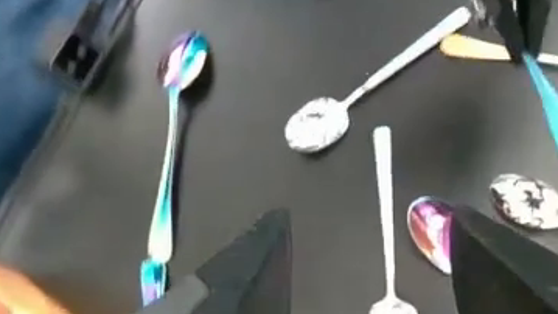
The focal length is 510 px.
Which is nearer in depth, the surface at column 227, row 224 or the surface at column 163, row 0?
The surface at column 227, row 224.

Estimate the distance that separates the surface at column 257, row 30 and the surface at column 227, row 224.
17.6 cm.

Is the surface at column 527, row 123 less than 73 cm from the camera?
Yes.

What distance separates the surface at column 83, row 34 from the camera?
45.0 cm.

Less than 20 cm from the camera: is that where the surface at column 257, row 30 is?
No.

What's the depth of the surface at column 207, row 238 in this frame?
40.8 cm.

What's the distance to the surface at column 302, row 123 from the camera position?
41.0 cm.

